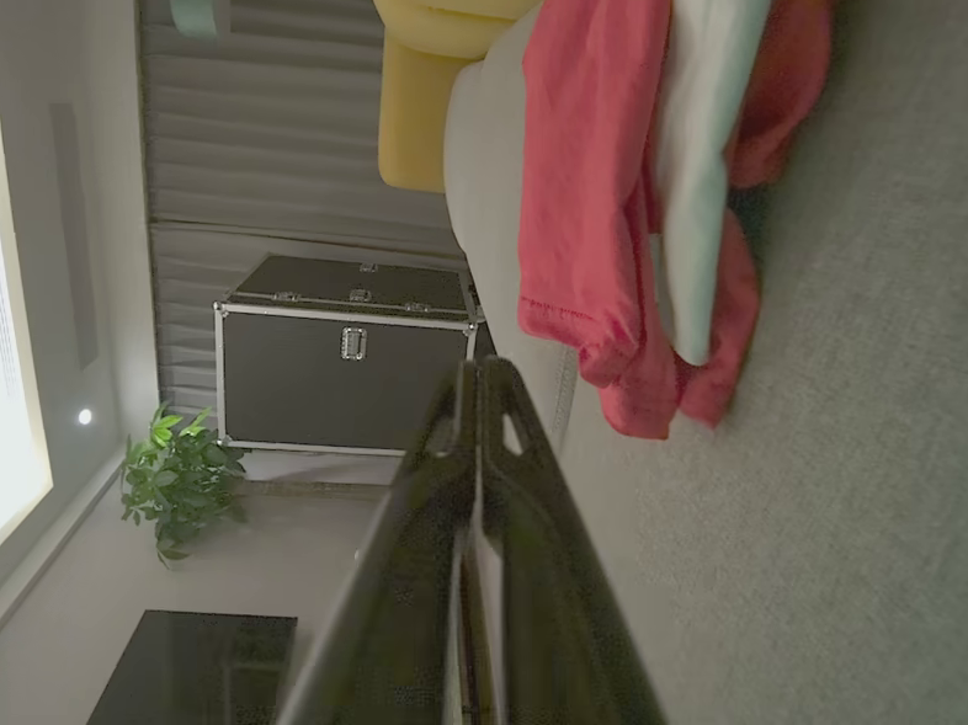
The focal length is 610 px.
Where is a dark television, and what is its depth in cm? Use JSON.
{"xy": [202, 667], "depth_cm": 254.7}
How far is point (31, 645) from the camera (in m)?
2.635
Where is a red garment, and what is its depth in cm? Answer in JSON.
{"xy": [601, 31], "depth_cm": 20.9}
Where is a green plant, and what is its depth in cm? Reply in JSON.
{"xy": [180, 464], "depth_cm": 321.8}
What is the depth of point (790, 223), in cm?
19.1
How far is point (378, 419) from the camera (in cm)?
290.8
